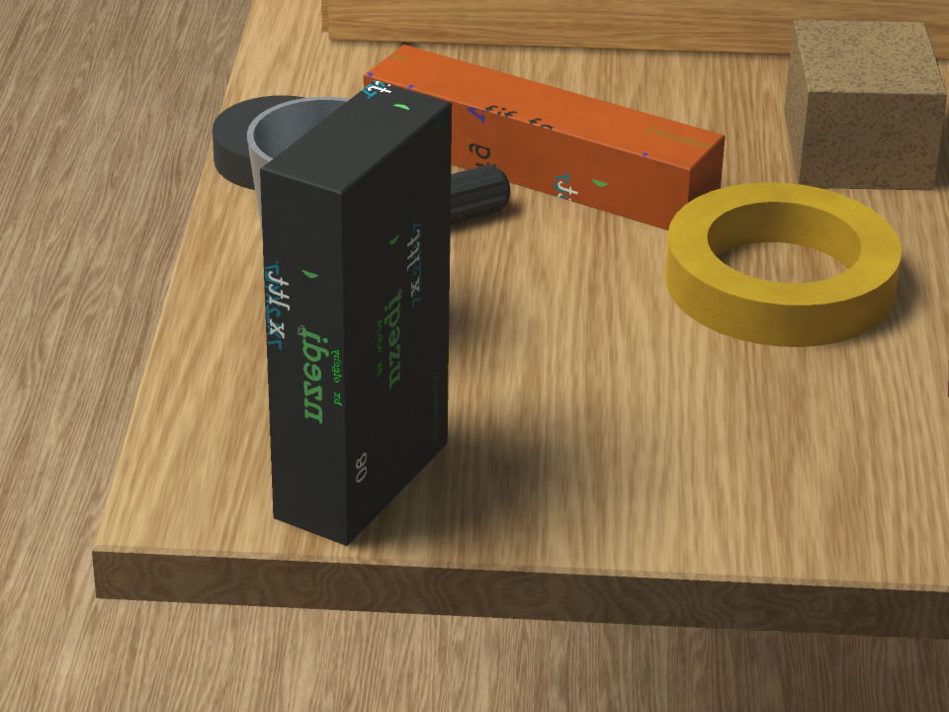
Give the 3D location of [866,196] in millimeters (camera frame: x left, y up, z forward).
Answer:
(-207, 84, 1278)

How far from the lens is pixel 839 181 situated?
128.1cm

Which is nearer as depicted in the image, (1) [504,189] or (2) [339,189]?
(2) [339,189]

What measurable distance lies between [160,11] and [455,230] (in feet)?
5.798

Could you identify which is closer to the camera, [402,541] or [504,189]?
[402,541]

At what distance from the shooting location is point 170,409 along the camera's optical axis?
43.66 inches

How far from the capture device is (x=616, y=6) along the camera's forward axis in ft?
4.564

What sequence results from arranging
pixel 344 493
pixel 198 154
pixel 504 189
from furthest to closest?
pixel 198 154
pixel 504 189
pixel 344 493

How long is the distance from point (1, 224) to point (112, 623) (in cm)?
65.6

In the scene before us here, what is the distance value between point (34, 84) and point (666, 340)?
1.746m

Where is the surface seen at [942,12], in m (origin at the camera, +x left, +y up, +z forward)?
(-0.268, 0.197, 1.386)

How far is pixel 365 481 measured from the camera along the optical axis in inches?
40.36

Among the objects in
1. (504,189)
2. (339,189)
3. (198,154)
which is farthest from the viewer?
(198,154)

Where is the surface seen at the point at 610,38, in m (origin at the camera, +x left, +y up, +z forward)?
(-0.079, 0.184, 1.403)

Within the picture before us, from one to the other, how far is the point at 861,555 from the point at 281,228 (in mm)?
287

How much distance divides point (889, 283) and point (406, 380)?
27.2 cm

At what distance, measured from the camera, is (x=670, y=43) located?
55.24 inches

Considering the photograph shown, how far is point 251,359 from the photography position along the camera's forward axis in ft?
3.752

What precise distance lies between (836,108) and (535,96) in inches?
6.22

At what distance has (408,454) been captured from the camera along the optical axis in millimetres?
1056

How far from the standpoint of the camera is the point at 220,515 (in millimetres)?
1046

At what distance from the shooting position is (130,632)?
199.8 cm
